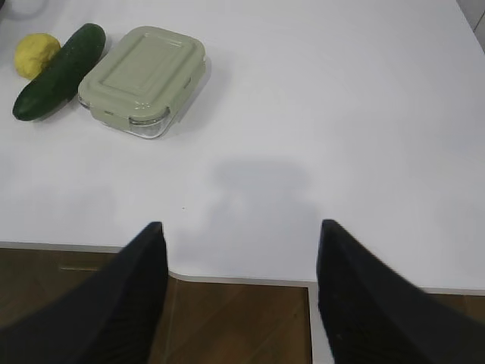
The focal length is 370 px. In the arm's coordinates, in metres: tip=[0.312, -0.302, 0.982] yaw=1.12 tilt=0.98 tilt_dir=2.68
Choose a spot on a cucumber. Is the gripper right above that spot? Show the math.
Cucumber: at (60, 72)
Spot straight below the gripper: (231, 341)
Offset right in the image ≈ -0.199 m
Offset up in the image ≈ 0.287 m
Image right, in the arm's axes = (cos(yaw), sin(yaw)) = (cos(1.12), sin(1.12)) = (0.436, 0.900)
Image up, in the arm's axes = (-sin(yaw), cos(yaw)) = (-0.900, 0.436)
Move = offset right × image right + offset up × image up = -0.199 × (0.436, 0.900) + 0.287 × (-0.900, 0.436) = (-0.345, -0.054) m
Goal = tip + move = (0.312, -0.302) + (-0.345, -0.054) = (-0.033, -0.356) m
Distance to move = √((-0.345)² + (-0.054)²) = 0.349 m
Lined up (within 0.02 m)? 0.349 ≥ 0.02, so no
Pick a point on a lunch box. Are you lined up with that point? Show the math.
Lunch box: at (142, 80)
Spot straight below the gripper: (231, 341)
Offset right in the image ≈ -0.096 m
Offset up in the image ≈ 0.250 m
Image right, in the arm's axes = (cos(yaw), sin(yaw)) = (cos(1.12), sin(1.12)) = (0.436, 0.900)
Image up, in the arm's axes = (-sin(yaw), cos(yaw)) = (-0.900, 0.436)
Move = offset right × image right + offset up × image up = -0.096 × (0.436, 0.900) + 0.250 × (-0.900, 0.436) = (-0.267, 0.023) m
Goal = tip + move = (0.312, -0.302) + (-0.267, 0.023) = (0.045, -0.279) m
Distance to move = √((-0.267)² + 0.023²) = 0.268 m
Lined up (within 0.02 m)? 0.268 ≥ 0.02, so no
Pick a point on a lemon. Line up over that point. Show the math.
Lemon: at (35, 55)
Spot straight below the gripper: (231, 341)
Offset right in the image ≈ -0.236 m
Offset up in the image ≈ 0.316 m
Image right, in the arm's axes = (cos(yaw), sin(yaw)) = (cos(1.12), sin(1.12)) = (0.436, 0.900)
Image up, in the arm's axes = (-sin(yaw), cos(yaw)) = (-0.900, 0.436)
Move = offset right × image right + offset up × image up = -0.236 × (0.436, 0.900) + 0.316 × (-0.900, 0.436) = (-0.387, -0.075) m
Goal = tip + move = (0.312, -0.302) + (-0.387, -0.075) = (-0.075, -0.377) m
Distance to move = √((-0.387)² + (-0.075)²) = 0.394 m
Lined up before moving (within 0.02 m)? 0.394 ≥ 0.02, so no
